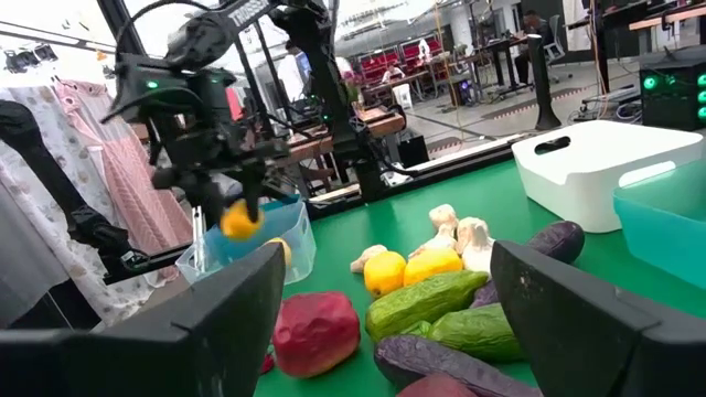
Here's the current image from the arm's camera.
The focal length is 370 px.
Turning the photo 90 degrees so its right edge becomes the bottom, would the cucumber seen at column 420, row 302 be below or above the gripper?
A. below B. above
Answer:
A. below
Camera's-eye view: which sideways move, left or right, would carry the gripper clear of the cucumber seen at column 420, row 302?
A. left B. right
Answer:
A. left
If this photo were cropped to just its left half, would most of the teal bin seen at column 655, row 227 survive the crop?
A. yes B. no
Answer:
B. no
